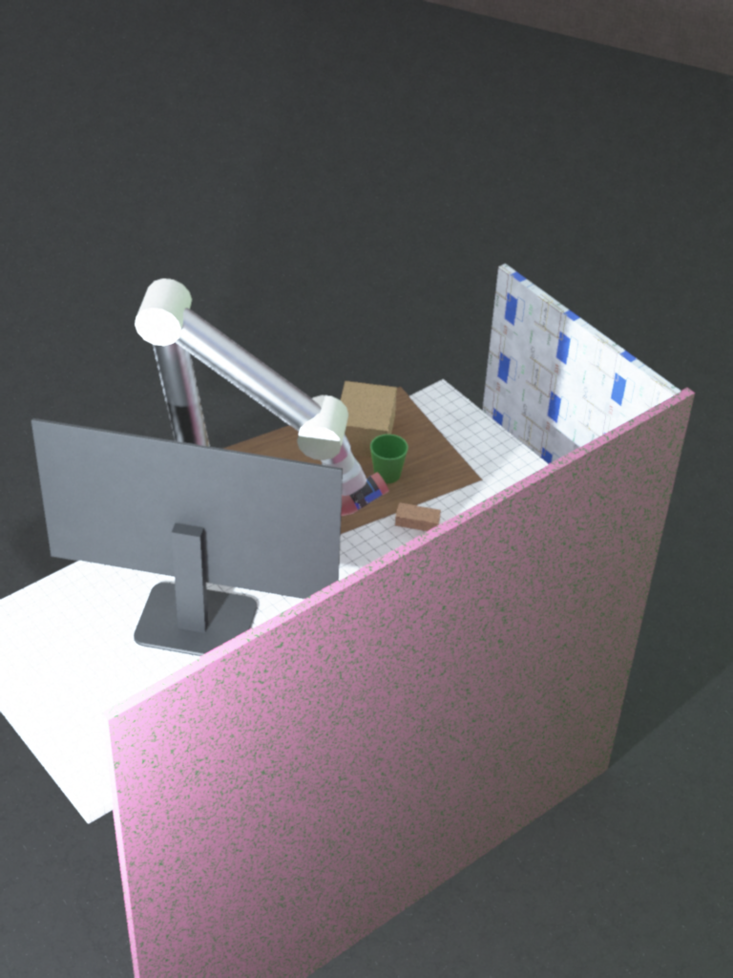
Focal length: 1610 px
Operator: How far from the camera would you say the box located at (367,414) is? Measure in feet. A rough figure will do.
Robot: approx. 12 ft
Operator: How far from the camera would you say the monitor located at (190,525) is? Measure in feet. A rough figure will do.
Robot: approx. 10 ft
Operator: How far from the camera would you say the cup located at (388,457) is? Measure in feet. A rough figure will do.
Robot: approx. 12 ft
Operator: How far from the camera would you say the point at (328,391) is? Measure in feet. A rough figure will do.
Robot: approx. 16 ft
